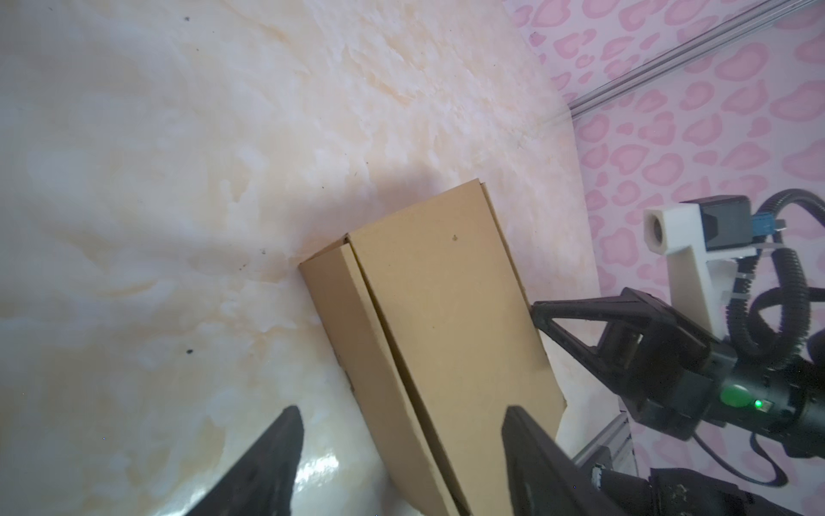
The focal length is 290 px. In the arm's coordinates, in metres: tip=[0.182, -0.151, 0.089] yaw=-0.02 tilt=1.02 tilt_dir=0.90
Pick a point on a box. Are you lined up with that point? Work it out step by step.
Box: at (417, 291)
Where the gripper would land if lowered straight down: (285, 395)
Offset right in the image ~ 0.044 m
Offset up in the image ~ 0.050 m
Image right, in the arm's axes = (cos(yaw), sin(yaw)) = (cos(-0.02), sin(-0.02)) = (1.000, -0.020)
Image up, in the arm's axes = (-sin(yaw), cos(yaw)) = (0.020, 1.000)
Move = offset right * image right + offset up * image up = 0.044 * (1.000, -0.020) + 0.050 * (0.020, 1.000) = (0.045, 0.049) m
New position = tip + move = (0.182, -0.151) + (0.045, 0.049) = (0.227, -0.102) m
Length of the move = sqrt(0.045**2 + 0.049**2) = 0.067 m
Lined up (within 0.02 m)? 0.067 >= 0.02, so no
